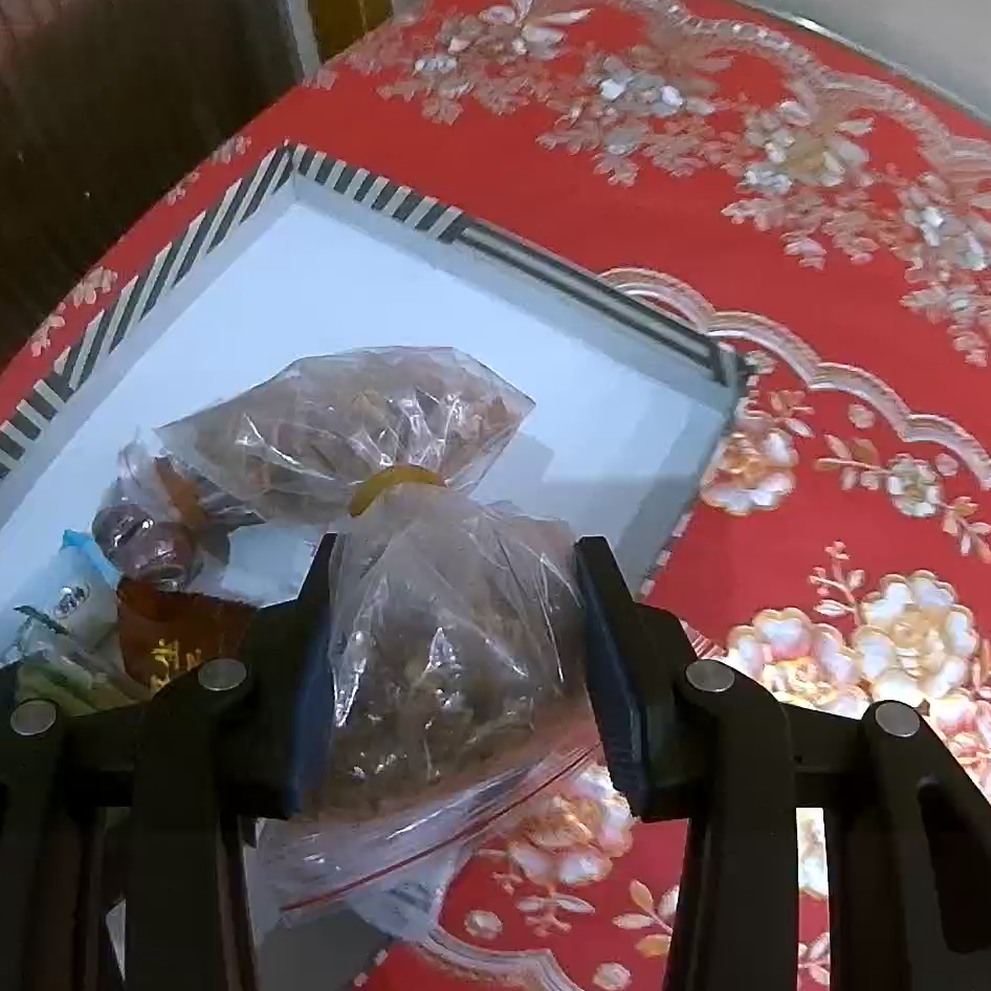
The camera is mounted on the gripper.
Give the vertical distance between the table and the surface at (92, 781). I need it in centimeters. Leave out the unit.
14.2
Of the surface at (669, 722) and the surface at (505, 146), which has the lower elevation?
surface at (505, 146)
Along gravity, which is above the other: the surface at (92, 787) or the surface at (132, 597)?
surface at (92, 787)
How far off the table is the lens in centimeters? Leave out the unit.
21.7
